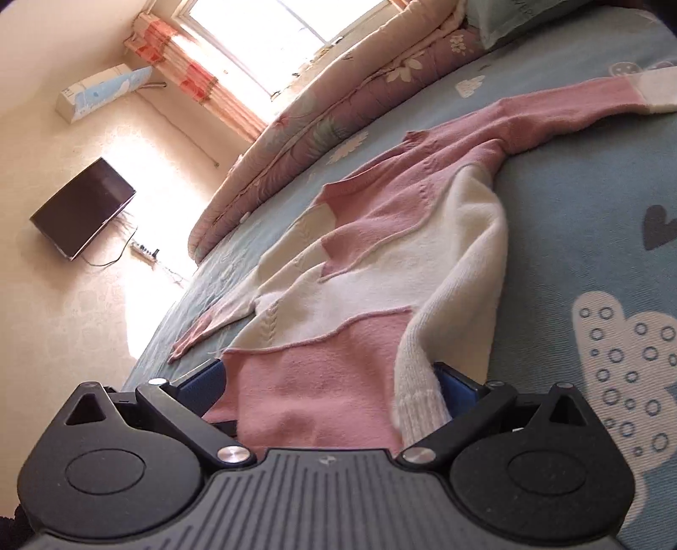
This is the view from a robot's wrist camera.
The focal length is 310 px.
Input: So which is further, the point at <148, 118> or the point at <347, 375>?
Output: point at <148, 118>
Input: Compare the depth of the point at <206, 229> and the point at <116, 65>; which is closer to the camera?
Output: point at <206, 229>
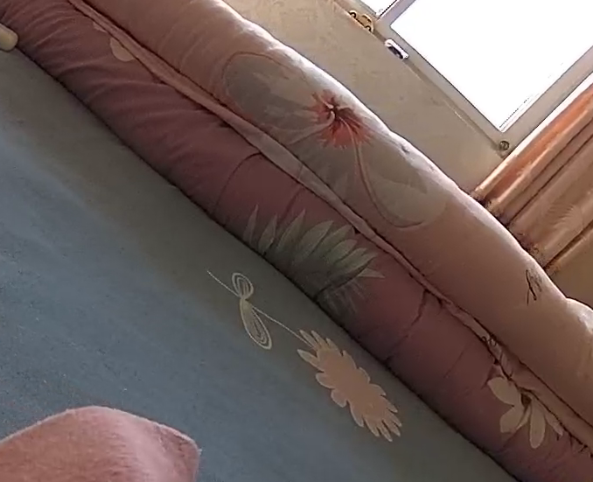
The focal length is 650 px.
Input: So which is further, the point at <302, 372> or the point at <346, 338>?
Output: point at <346, 338>
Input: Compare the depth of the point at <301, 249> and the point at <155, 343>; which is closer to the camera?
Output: point at <155, 343>
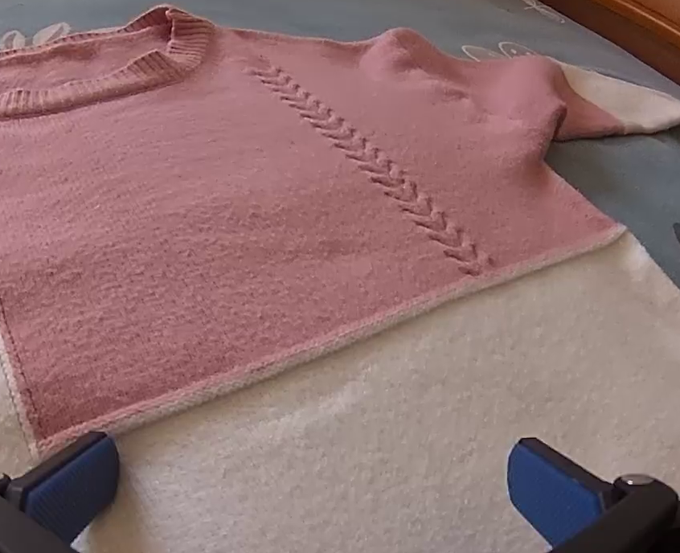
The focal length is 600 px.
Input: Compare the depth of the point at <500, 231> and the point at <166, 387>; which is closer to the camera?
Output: point at <166, 387>
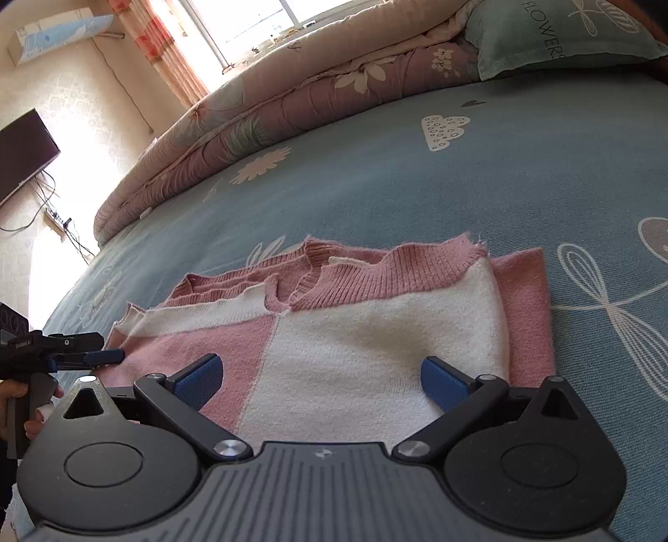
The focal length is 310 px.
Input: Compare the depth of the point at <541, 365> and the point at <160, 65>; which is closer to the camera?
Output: point at <541, 365>
